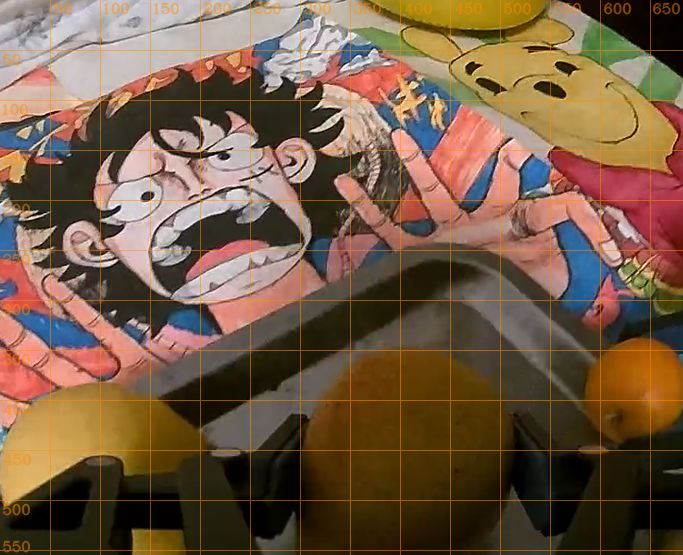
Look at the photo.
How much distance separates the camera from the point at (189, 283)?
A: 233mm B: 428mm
A: 233mm
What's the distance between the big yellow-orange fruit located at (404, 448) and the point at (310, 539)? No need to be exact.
32mm
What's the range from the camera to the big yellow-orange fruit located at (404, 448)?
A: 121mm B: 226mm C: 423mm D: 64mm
A: 121mm
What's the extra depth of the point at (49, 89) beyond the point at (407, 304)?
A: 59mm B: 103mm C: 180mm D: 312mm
B: 103mm
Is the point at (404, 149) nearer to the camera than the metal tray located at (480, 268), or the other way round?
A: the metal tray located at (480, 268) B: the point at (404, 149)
A: the metal tray located at (480, 268)
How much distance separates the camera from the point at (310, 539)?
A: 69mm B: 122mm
B: 122mm
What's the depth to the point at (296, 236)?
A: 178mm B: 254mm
B: 254mm
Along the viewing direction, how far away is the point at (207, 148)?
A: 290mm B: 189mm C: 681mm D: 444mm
A: 290mm
